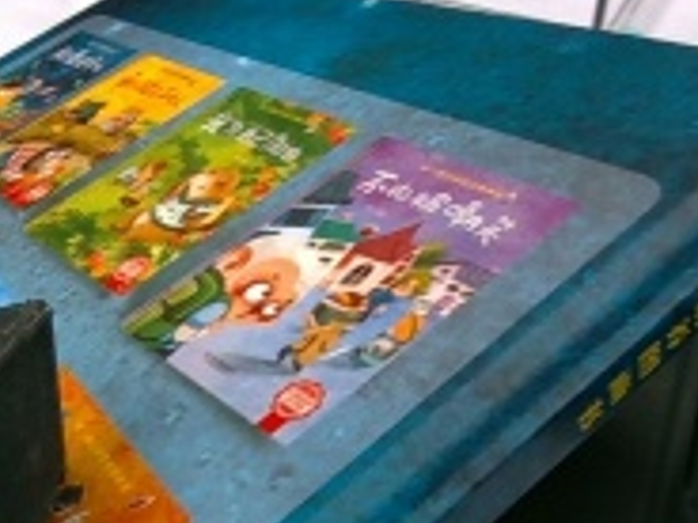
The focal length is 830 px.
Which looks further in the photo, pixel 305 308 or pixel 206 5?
pixel 206 5

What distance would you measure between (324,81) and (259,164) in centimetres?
3.1

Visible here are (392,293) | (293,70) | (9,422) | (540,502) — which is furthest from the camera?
(293,70)

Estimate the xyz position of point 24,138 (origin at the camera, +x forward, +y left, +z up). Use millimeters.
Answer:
(194, 77, 29)

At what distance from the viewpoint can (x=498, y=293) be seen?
0.10 metres

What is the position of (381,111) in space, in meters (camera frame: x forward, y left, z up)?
(0.165, -0.006, 0.029)

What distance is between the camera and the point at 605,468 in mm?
147

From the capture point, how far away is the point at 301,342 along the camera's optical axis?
0.337 feet

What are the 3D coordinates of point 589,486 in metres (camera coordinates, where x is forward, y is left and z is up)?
(0.145, -0.042, -0.040)

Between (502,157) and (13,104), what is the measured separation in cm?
13.6

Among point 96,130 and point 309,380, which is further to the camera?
point 96,130

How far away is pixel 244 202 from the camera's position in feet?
0.48

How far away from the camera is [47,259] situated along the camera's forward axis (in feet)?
0.50

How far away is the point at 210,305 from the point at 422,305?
0.110 feet

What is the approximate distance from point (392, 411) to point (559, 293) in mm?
25

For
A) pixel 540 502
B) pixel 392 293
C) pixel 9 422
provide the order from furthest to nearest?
pixel 540 502 → pixel 392 293 → pixel 9 422

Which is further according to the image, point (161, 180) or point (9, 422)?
point (161, 180)

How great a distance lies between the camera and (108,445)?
0.10m

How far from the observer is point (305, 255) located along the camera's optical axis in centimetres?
12.4

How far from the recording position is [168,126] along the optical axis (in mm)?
181

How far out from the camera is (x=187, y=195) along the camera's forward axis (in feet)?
0.52
